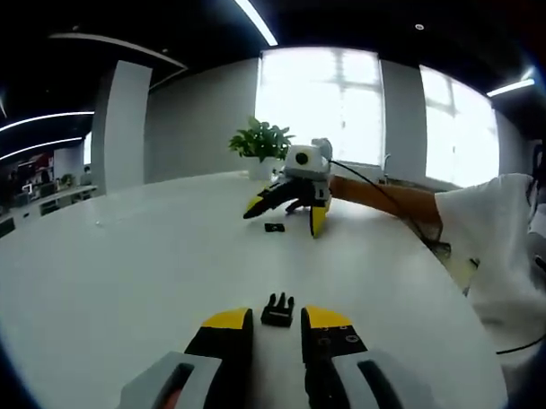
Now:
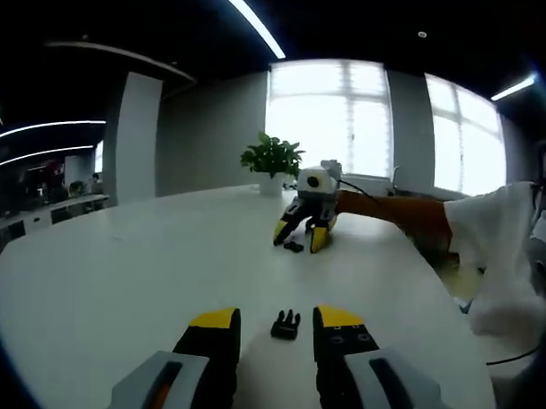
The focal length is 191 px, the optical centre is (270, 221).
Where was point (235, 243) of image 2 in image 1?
[222, 224]
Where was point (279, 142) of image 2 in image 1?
[269, 126]
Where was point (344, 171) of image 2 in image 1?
[334, 158]
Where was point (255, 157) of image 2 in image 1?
[244, 141]
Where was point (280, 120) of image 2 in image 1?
[272, 106]
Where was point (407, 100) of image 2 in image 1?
[400, 90]
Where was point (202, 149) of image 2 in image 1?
[191, 136]
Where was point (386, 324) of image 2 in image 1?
[390, 308]
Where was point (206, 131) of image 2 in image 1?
[196, 118]
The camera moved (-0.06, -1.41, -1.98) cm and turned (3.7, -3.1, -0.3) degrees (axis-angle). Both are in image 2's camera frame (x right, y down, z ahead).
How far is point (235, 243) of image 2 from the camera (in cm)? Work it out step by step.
Same point in image 1: (222, 224)
Lens distortion: small
With the camera's turn undone = (222, 224) rotated by (-3.7, 3.1, 0.3) degrees = (233, 236)
Disparity in y = 236 - 243 = -7 px, too small to triangulate
Depth ≈ 32.8 cm
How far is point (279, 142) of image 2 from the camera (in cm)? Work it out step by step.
Same point in image 1: (269, 126)
Lens distortion: too large to triangulate
Depth ≈ 109.0 cm
